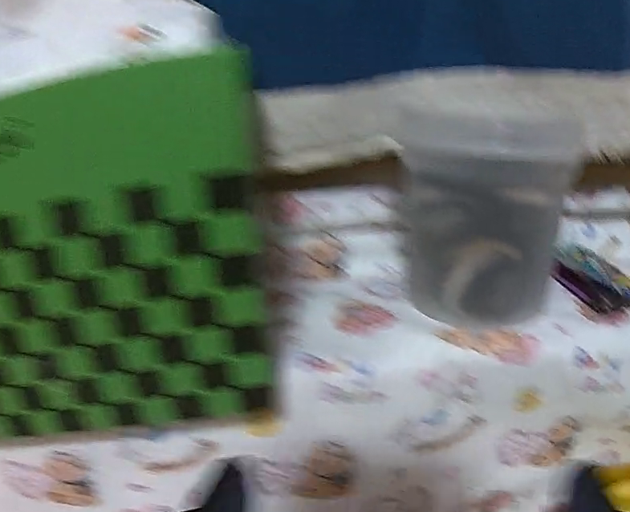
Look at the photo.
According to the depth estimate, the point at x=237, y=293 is 16.4 centimetres from the camera.
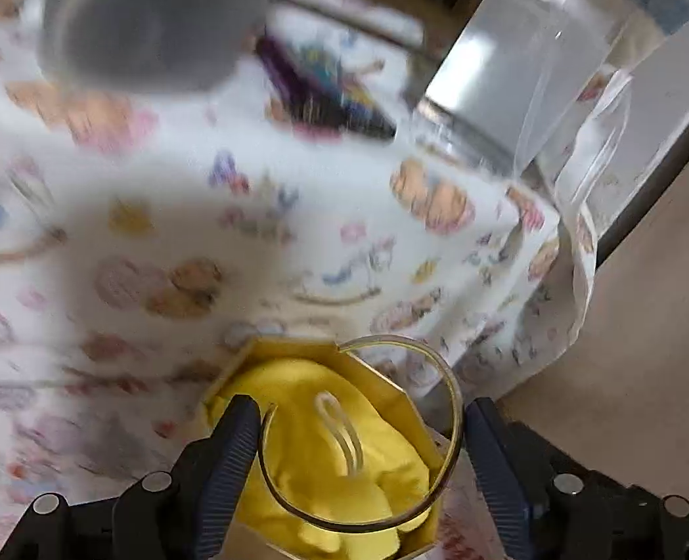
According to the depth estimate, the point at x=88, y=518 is 6.2 centimetres from the camera.
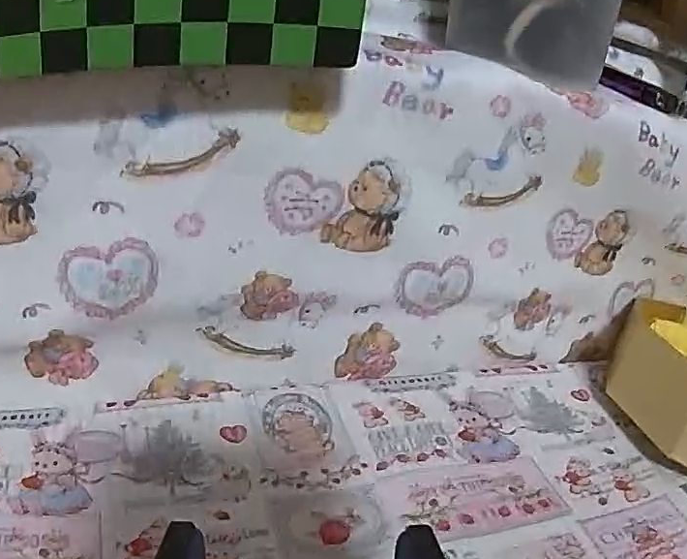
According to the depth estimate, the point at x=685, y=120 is 26.3 centimetres from the camera.
